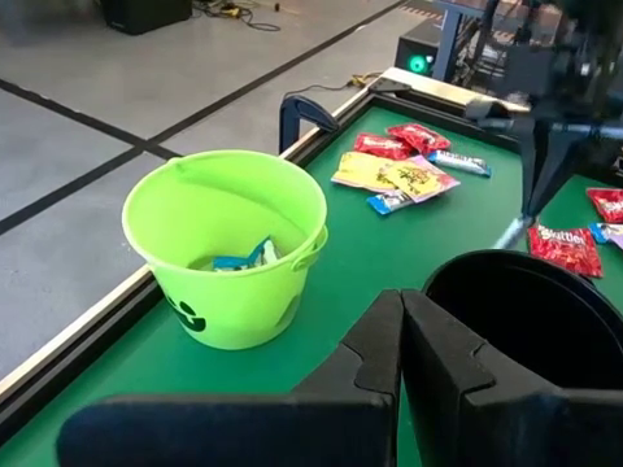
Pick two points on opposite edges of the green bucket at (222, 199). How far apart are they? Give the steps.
Physical size ≈ 13.9 cm
Edges: (161, 287), (319, 187)
Apparent size = sqrt((319 - 161)^2 + (287 - 187)^2) = 187 px
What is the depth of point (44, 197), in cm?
167.9
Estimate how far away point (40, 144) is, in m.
1.928
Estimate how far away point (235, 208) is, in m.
0.396
